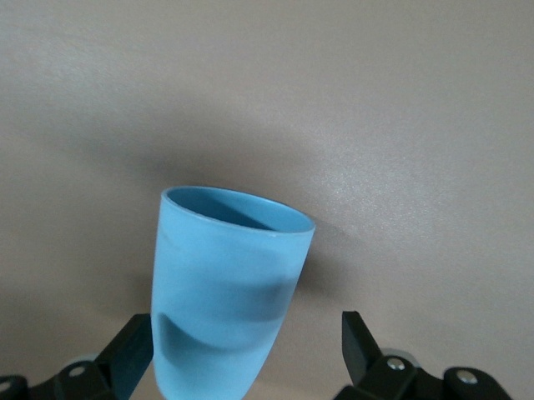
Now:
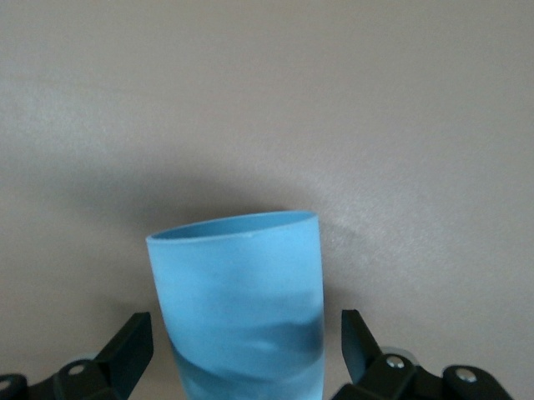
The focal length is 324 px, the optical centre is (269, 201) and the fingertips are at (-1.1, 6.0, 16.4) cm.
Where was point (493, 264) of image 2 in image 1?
[472, 242]
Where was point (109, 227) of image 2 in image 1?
[120, 183]
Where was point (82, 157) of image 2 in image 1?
[95, 114]
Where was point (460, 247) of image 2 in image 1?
[444, 225]
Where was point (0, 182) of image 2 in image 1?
[17, 133]
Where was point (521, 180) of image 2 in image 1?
[510, 167]
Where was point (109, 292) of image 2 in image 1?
[115, 251]
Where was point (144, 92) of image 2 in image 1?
[156, 53]
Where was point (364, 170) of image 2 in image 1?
[362, 146]
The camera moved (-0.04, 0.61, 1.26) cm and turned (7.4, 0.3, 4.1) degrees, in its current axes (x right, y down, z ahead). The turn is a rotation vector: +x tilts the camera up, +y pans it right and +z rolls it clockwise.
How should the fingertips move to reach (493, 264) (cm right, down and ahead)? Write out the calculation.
Same point in image 1: (472, 242)
Lens distortion: small
Corrected for the turn = (472, 242) rotated by (-7.4, -0.3, -4.1) degrees = (478, 270)
Shift in x = 478 - 493 = -15 px
Pixels from centre = 478 - 269 = 209 px
Depth = (focal length * move right - pixels from centre * move ahead) / shift = (324 * (-0.04) - 209 * 1.26) / (-15) = (-12.96 - 263.34) / (-15) = -276.3 / (-15) = 18.4 cm
Right of the camera ~ 12.9 cm
Down from the camera ~ 3.6 cm
From the fingertips = (right, down, depth) - fingertips = (12.9, 3.6, 18.4) - (-1.1, 6.0, 16.4) = (14.0, -2.4, 2.0) cm
Between the fingers? no
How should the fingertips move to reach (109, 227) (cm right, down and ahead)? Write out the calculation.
Same point in image 1: (120, 183)
Lens distortion: small
Corrected for the turn = (120, 183) rotated by (-7.4, -0.3, -4.1) degrees = (118, 236)
Shift in x = 118 - 109 = 9 px, too small to triangulate
Estimated depth ~ 19.0 cm
Right of the camera = (x - centre x) * depth / focal length = (109 - 269) * 19.0 / 324 = -9.4 cm
Down from the camera = (y - centre y) * depth / focal length = (227 - 201) * 19.0 / 324 = 1.5 cm
From the fingertips = (right, down, depth) - fingertips = (-9.4, 1.5, 19.0) - (-1.1, 6.0, 16.4) = (-8.3, -4.5, 2.6) cm
Between the fingers? no
